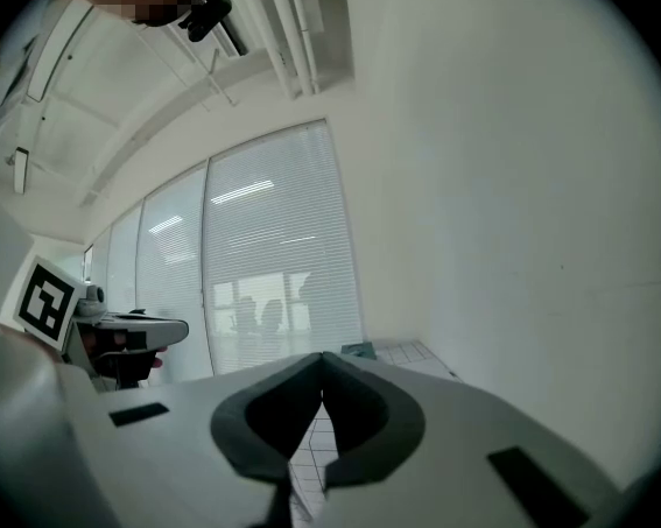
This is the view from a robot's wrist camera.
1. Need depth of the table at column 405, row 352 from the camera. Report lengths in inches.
28.4
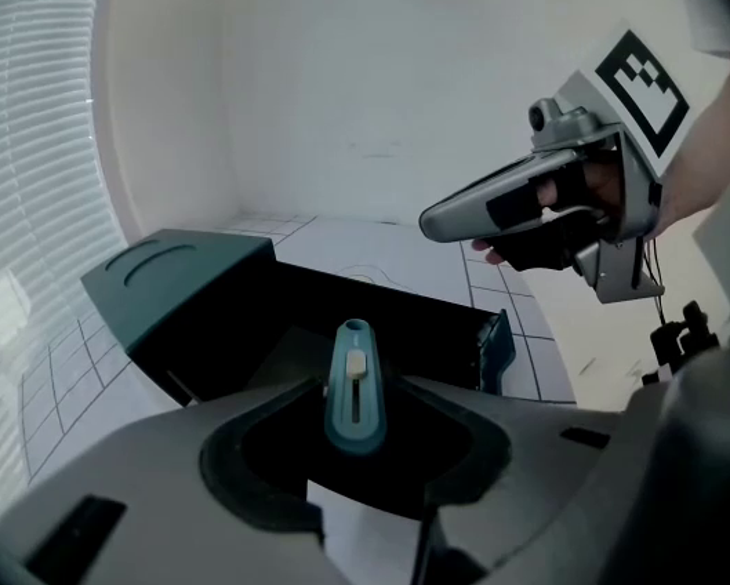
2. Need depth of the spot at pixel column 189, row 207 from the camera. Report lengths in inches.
12.7
